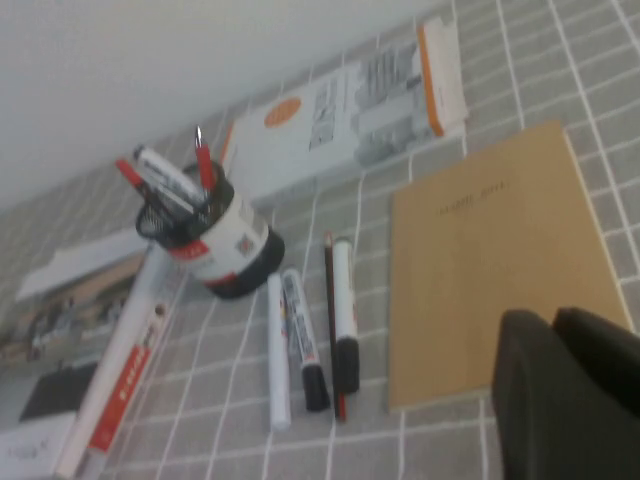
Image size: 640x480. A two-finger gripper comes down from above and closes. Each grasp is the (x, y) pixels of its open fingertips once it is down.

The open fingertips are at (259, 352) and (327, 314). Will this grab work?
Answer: Yes

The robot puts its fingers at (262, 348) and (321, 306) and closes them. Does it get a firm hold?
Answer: Yes

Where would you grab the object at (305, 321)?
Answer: [[261, 356], [328, 323]]

